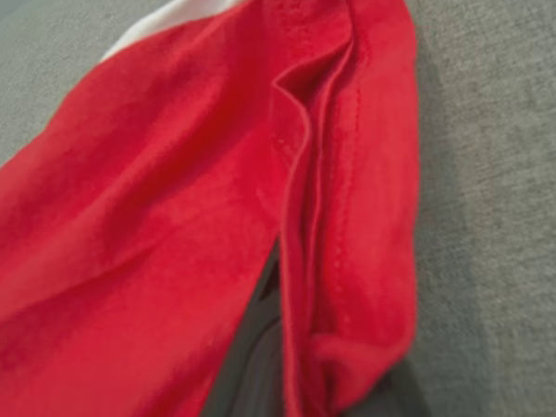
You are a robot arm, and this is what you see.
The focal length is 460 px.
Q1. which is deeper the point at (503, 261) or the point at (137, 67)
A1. the point at (137, 67)

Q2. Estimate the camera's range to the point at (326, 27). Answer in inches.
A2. about 4.7 inches

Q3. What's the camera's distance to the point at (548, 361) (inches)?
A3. about 3.1 inches

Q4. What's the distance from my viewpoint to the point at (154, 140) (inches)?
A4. about 5.2 inches

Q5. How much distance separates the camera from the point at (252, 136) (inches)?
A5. about 4.9 inches

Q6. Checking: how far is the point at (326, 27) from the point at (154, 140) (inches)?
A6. about 2.3 inches

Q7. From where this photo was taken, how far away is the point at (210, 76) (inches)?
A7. about 5.0 inches

